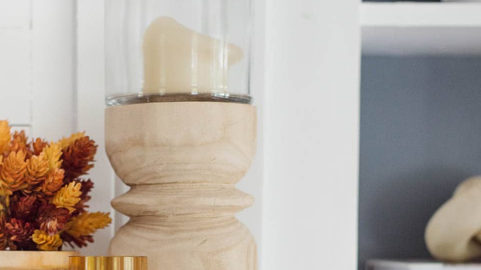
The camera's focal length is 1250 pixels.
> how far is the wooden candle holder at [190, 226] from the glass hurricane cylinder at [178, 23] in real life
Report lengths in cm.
About 17.6 centimetres.
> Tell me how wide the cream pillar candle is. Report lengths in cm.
I'd estimate 7.6 centimetres.
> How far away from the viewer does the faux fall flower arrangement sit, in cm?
Somewhere near 111.6 centimetres.
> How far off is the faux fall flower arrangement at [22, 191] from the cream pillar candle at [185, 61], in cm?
Around 18.6 centimetres.
